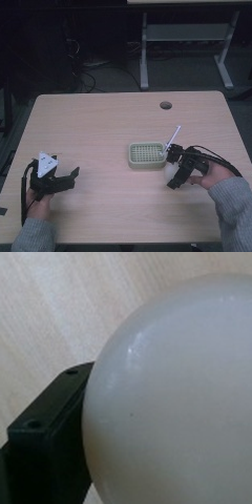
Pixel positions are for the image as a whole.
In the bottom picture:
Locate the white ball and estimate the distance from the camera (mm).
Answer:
[233,413], 67 mm

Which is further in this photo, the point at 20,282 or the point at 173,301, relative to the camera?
the point at 20,282

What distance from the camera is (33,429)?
71 mm

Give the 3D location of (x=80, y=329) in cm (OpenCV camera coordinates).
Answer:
(-2.0, -2.2, 16.4)

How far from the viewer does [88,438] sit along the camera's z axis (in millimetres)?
80

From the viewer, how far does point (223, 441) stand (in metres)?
0.069

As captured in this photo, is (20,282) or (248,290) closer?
(248,290)

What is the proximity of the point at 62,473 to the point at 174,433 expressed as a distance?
24mm

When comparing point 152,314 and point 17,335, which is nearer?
point 152,314

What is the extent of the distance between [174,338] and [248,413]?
0.80 inches

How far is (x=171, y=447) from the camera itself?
2.83 inches

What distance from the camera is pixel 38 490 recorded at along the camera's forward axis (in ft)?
0.241

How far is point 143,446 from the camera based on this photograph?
7.3 centimetres

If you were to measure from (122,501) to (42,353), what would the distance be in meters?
0.104

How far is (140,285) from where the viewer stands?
6.11 inches

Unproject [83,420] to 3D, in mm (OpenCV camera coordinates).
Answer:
(-9, 9, 80)

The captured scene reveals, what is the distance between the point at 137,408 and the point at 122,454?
0.036 ft

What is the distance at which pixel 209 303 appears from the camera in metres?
0.066
